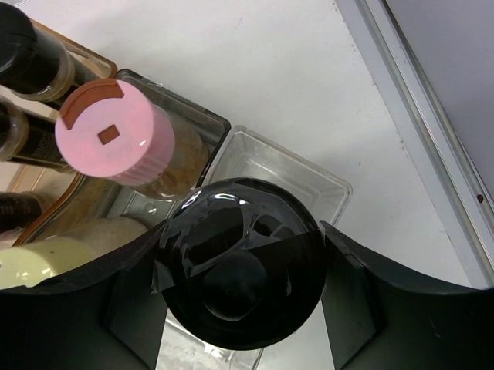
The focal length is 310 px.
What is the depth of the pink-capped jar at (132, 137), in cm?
13.9
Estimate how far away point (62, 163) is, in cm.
22.6
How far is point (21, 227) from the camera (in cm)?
21.1
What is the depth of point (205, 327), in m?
0.107
